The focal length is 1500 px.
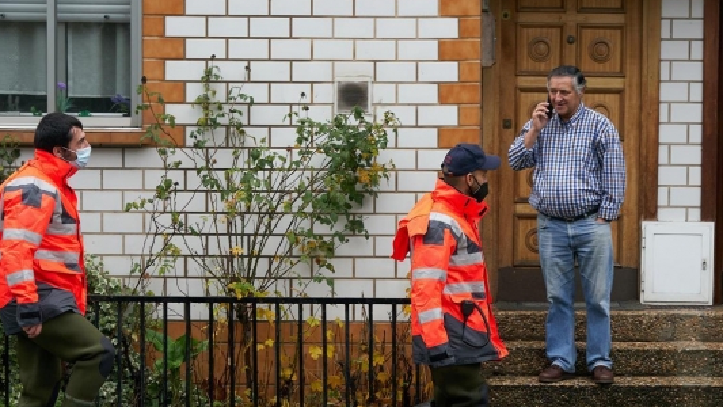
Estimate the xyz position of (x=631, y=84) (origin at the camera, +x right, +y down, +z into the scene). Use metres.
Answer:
(1.97, -0.87, 10.92)

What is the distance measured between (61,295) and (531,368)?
3.22 metres

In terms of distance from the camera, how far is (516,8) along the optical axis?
10.9 metres

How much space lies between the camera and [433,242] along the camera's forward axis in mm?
7841

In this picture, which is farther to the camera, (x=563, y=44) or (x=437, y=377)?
(x=563, y=44)

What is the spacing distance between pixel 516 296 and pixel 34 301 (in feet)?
13.9

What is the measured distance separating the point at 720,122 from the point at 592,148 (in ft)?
6.36

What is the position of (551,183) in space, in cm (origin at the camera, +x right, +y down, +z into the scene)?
(119, -12, 943)

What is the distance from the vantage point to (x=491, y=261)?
10858 millimetres

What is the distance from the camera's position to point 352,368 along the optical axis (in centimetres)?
985

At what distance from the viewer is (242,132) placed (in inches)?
402

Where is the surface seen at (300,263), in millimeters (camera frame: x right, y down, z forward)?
(-415, 411, 10259)

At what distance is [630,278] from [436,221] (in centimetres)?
351

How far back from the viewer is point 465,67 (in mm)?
10122

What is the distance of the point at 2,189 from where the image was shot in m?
8.06

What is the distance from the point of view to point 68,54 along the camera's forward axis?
419 inches

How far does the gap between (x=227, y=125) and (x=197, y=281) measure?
108cm

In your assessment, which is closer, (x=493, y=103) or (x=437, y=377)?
(x=437, y=377)

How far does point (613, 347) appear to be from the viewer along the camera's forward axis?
9722mm

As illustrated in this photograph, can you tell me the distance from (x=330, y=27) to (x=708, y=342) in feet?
10.8

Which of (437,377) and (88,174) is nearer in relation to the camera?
(437,377)
